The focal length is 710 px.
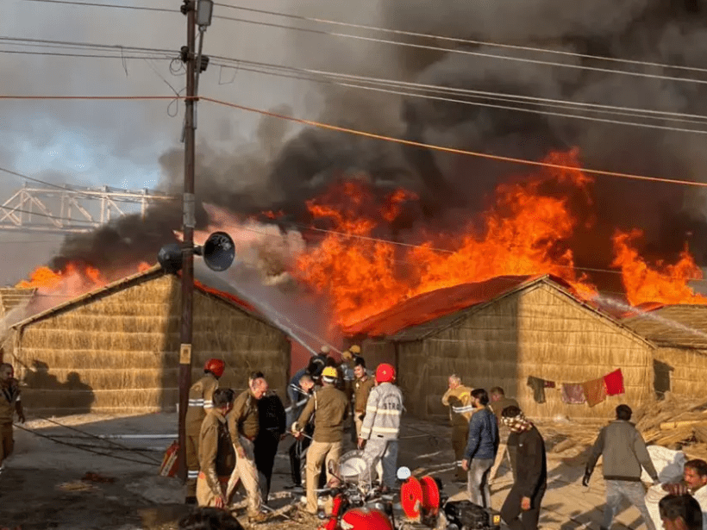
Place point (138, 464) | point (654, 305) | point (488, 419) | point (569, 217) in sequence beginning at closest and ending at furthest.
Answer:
point (488, 419) < point (138, 464) < point (654, 305) < point (569, 217)

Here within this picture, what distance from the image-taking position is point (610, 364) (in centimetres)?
2456

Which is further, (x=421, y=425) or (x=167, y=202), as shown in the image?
(x=167, y=202)

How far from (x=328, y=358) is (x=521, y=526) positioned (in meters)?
7.44

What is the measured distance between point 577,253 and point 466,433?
108 feet

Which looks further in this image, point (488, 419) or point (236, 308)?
point (236, 308)

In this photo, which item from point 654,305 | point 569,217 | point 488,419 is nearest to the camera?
point 488,419

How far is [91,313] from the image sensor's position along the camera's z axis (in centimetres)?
2099

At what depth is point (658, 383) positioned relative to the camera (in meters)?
26.6

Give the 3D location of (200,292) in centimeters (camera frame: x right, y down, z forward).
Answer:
(-473, 85, 2187)

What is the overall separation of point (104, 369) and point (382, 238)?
23.6m

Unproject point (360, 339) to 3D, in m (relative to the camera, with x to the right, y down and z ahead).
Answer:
(0.29, 2.99, 28.75)

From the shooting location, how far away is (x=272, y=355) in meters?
22.8

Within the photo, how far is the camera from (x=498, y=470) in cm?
1458

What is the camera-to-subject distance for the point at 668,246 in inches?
1889

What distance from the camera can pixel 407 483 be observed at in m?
7.40

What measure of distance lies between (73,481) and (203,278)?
81.0 feet

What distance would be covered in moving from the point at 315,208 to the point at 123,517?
33946 millimetres

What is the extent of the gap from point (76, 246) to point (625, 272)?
3358cm

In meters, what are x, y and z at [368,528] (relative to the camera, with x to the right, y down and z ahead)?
(0.13, 2.30, 6.21)

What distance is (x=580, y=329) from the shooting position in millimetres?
24567

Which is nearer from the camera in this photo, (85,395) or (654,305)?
(85,395)

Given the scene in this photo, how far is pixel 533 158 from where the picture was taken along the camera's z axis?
47.7 metres
